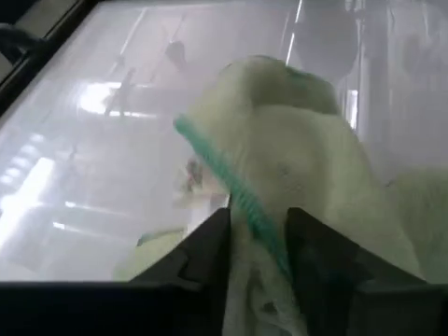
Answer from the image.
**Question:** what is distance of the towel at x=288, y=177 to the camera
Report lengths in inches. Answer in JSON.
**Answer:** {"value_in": 4.5}

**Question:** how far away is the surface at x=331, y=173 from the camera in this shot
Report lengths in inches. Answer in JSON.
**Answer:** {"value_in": 4.7}

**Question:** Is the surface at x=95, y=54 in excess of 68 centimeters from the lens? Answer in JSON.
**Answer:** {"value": false}

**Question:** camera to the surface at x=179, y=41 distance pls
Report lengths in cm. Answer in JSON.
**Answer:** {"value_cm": 38.9}

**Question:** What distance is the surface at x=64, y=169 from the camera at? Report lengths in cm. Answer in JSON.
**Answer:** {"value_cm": 30.7}

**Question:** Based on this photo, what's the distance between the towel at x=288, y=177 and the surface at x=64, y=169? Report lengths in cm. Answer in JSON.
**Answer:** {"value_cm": 26.7}

